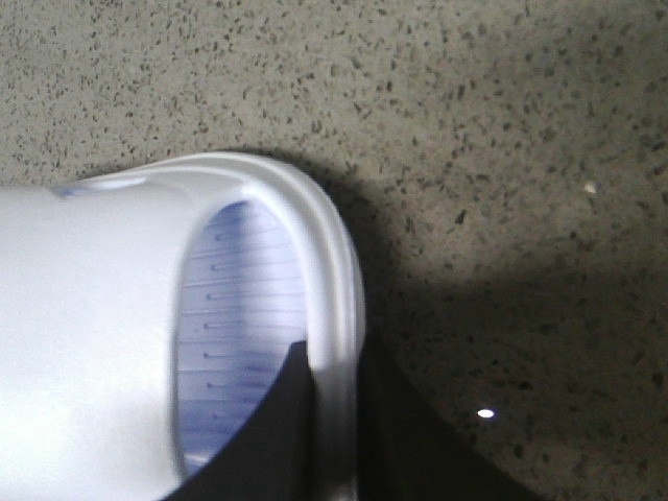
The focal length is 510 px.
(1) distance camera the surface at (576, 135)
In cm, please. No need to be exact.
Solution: Maybe 12 centimeters.
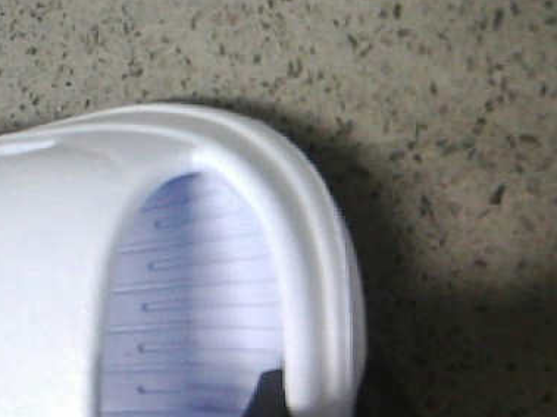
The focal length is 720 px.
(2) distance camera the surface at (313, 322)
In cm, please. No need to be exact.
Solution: Maybe 10 centimeters.
